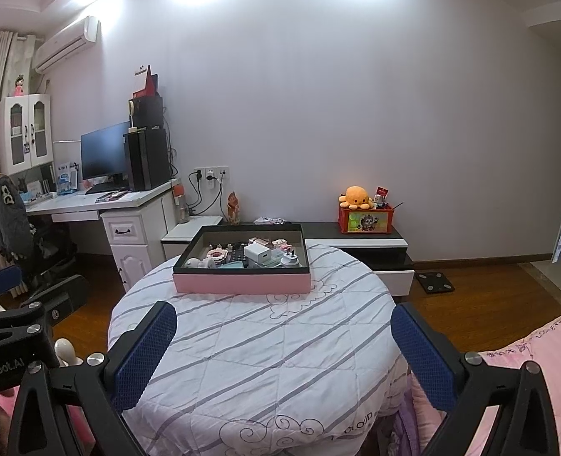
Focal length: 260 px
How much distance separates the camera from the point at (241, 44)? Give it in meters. around 1.363 m
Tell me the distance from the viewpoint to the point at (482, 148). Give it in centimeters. around 147.3 cm
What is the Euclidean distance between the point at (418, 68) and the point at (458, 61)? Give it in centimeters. around 41.1 cm
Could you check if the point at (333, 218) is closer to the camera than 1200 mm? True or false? false
